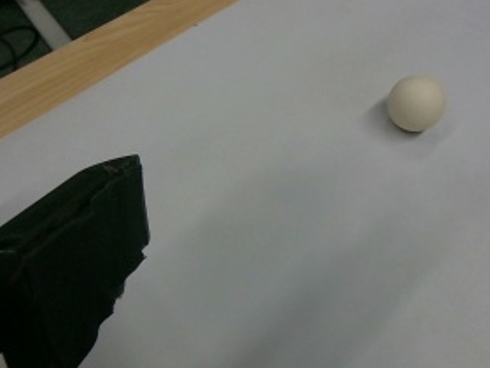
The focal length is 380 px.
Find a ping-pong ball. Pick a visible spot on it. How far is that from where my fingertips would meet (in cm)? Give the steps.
Where the fingertips would meet: pixel (329, 183), depth ~ 11.4 cm
Ping-pong ball: pixel (417, 100), depth ~ 25.8 cm
Ahead = object depth - fingertip depth = 25.8 - 11.4 = 14.4 cm
Right of the fingertips ~ 7.2 cm
Down from the fingertips ~ -4.6 cm
Distance = sqrt(ahead**2 + right**2 + down**2) = sqrt(14.4**2 + 7.2**2 + (-4.6)**2) = 16.7 cm
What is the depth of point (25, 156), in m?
0.283
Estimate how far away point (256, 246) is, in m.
0.240
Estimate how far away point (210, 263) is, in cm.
23.5
